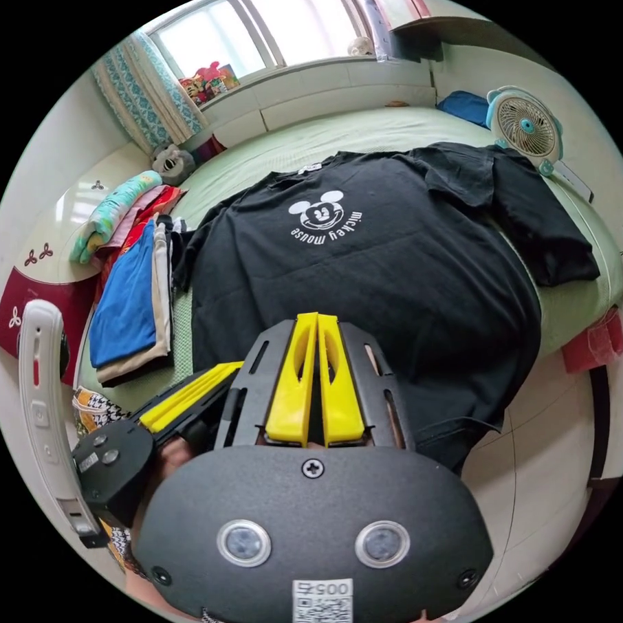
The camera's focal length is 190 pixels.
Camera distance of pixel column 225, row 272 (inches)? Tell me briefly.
Looks like 12.5 inches.
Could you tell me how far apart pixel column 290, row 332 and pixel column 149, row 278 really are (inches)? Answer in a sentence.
That's roughly 14.7 inches.
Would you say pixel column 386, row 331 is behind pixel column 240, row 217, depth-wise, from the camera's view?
No.
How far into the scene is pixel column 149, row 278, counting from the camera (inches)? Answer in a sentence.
That's 11.8 inches.
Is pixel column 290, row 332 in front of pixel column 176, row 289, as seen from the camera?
Yes.
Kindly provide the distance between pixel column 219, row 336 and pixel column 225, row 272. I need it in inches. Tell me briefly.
About 4.6 inches, straight-line.
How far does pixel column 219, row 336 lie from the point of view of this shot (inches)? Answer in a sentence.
It's about 10.7 inches away.
